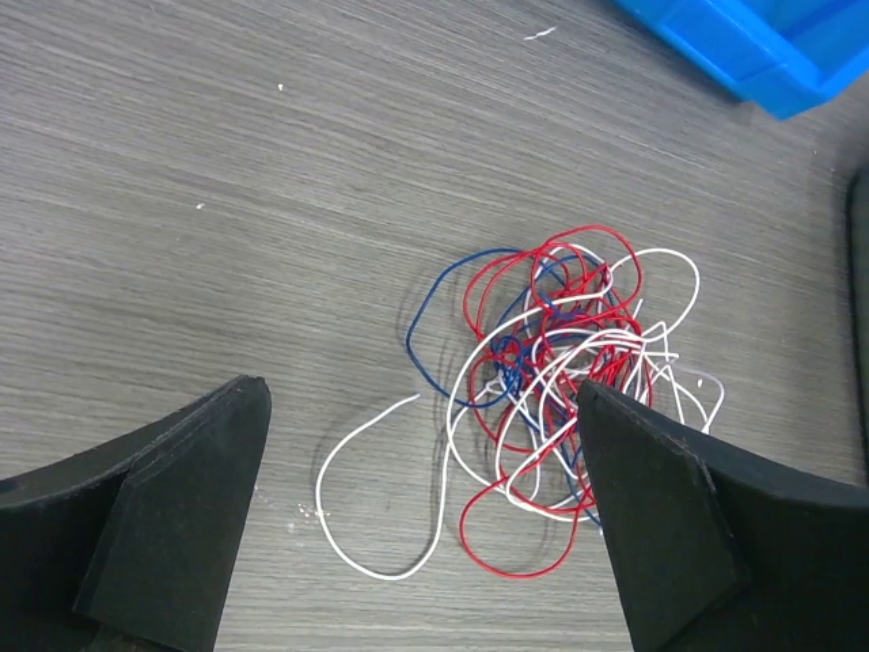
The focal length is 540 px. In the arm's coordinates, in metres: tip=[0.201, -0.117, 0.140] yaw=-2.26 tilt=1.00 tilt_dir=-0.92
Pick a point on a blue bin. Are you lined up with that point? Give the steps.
Blue bin: at (785, 55)
Going straight down, the gripper lands at: (338, 384)
Error right in the picture ~ 0.243 m
Error up in the picture ~ 0.190 m
Picture right, in the arm's axes = (cos(yaw), sin(yaw)) = (cos(-2.26), sin(-2.26)) = (-0.636, -0.772)
Picture up, in the arm's axes = (-sin(yaw), cos(yaw)) = (0.772, -0.636)
Move = error right * picture right + error up * picture up = 0.243 * (-0.636, -0.772) + 0.190 * (0.772, -0.636) = (-0.008, -0.308) m
Goal = tip + move = (0.201, -0.117) + (-0.008, -0.308) = (0.193, -0.425) m
Distance to move = sqrt((-0.008)**2 + (-0.308)**2) = 0.308 m
Lined up (within 0.02 m)? 0.308 >= 0.02, so no
